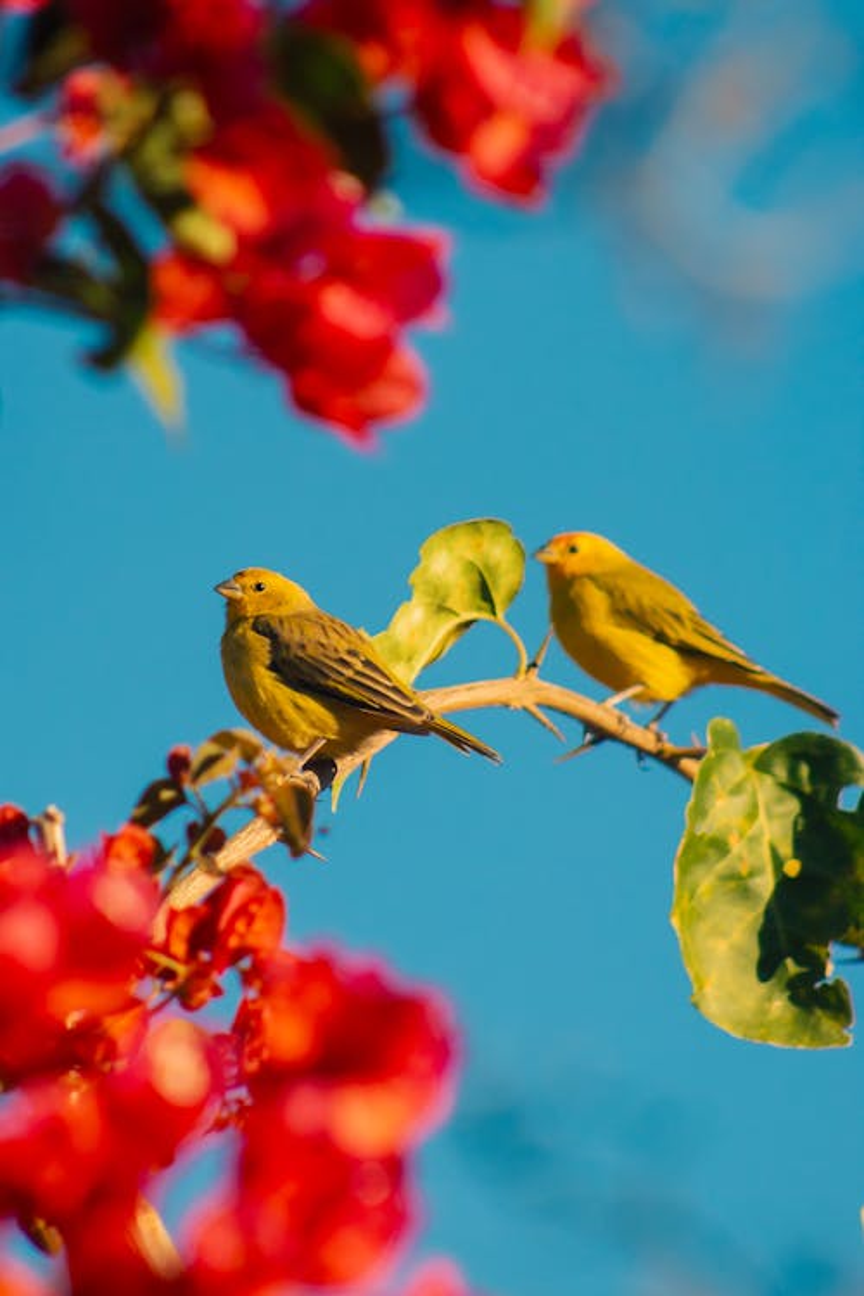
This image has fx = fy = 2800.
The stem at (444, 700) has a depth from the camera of 1.13 m.
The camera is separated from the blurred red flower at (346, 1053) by 0.81 m.
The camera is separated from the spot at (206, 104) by 0.78 m.
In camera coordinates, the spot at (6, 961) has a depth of 0.83 m.
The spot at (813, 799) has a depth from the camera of 1.19 m.
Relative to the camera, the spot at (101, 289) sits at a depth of 0.78 m.
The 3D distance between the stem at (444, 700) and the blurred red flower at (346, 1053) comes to 0.33 m.
